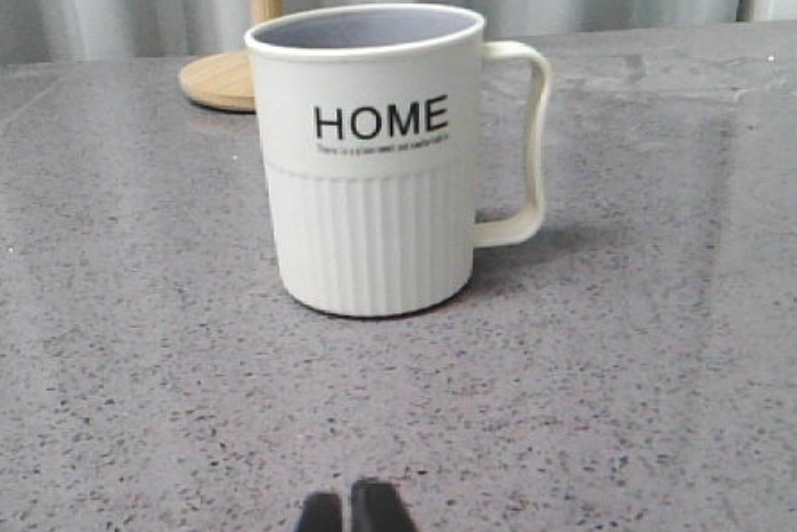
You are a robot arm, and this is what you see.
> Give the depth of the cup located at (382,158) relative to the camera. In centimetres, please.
Roughly 29.0 cm.
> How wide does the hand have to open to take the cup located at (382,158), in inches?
I'd say 4.1 in.
